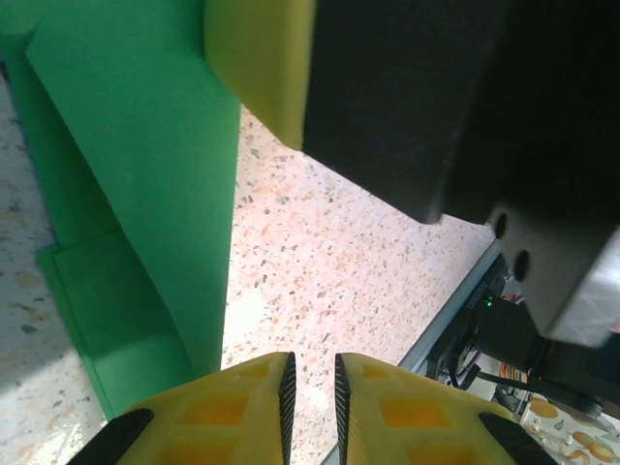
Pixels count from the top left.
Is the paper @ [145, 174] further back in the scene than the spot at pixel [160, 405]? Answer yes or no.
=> Yes
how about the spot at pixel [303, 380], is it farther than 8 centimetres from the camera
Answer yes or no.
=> Yes
